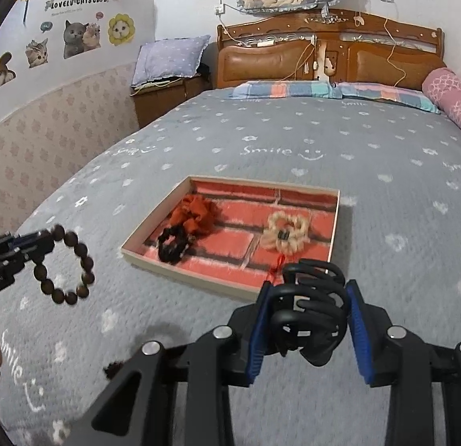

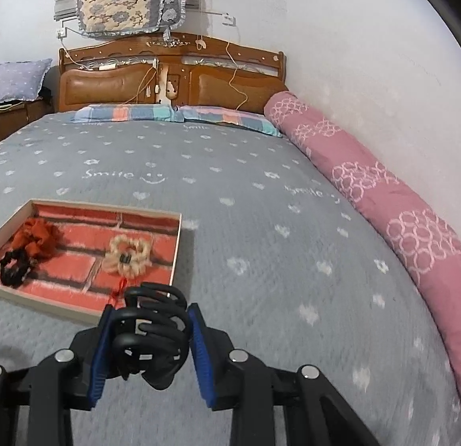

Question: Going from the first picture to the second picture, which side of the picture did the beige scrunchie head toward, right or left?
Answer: left

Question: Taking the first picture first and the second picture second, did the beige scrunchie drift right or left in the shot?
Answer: left

